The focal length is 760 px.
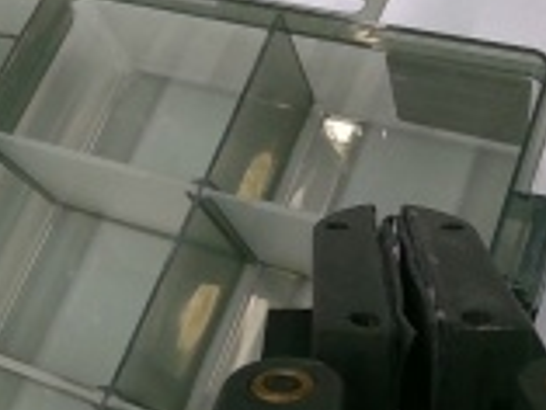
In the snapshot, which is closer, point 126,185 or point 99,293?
point 126,185

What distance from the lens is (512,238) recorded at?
14.7 cm

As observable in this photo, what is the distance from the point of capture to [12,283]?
0.713 feet

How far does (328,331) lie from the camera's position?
0.076m

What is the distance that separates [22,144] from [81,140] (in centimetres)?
4.8

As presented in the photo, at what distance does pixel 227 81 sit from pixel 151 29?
26 mm

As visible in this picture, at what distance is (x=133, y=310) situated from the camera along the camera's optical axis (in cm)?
20.4

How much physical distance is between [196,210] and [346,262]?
0.081 meters

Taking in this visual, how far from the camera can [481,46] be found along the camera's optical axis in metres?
0.168

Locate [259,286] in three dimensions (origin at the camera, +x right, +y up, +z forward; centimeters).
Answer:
(-0.3, -2.2, 19.7)

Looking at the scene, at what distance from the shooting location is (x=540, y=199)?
6.03 inches

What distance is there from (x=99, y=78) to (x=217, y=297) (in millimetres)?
87

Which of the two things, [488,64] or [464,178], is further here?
[464,178]

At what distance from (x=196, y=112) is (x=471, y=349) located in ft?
0.539

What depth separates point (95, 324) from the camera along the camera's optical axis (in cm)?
20.6

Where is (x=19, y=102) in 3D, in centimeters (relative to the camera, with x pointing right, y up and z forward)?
(-6.5, 2.6, 20.5)

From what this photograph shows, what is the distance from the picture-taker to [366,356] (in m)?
0.075

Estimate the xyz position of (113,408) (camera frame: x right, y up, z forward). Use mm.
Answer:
(-32, -41, 150)

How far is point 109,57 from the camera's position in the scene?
235 millimetres

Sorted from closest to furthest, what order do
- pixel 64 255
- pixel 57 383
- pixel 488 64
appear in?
pixel 488 64 → pixel 57 383 → pixel 64 255

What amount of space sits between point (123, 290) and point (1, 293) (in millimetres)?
36

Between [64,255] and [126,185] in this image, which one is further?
[64,255]

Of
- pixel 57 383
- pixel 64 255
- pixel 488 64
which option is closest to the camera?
pixel 488 64
